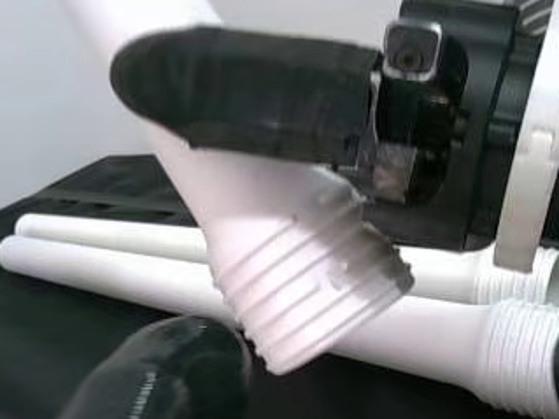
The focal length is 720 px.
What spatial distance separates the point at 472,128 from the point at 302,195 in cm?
3.9

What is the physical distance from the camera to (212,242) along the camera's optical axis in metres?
0.166

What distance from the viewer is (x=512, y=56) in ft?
0.449

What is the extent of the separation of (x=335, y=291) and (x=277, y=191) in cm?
2.5

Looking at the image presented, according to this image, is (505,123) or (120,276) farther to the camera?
(120,276)

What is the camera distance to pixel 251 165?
0.511ft

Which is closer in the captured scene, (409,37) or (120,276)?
(409,37)

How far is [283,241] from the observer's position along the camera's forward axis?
0.156m

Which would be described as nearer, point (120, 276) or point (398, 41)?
point (398, 41)

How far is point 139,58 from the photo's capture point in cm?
15.2

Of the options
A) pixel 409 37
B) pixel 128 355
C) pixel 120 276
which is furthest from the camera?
pixel 120 276

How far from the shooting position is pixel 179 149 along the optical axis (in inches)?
6.35

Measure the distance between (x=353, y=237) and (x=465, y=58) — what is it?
4.3cm

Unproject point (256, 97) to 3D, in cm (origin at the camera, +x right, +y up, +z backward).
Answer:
(-0.4, 2.1, -14.0)

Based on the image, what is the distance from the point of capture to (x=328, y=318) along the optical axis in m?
0.154

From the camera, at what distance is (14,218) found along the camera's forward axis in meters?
0.576

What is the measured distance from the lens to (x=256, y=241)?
15.8cm

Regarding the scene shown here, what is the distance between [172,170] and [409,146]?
5.8 cm

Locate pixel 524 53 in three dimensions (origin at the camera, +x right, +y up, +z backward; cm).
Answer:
(4.7, 2.9, -13.7)

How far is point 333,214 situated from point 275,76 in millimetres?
33

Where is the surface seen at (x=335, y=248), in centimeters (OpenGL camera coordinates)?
(1.2, -0.8, -15.4)

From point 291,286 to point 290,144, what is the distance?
0.033m

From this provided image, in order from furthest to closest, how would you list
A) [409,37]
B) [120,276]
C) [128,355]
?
[120,276] → [409,37] → [128,355]
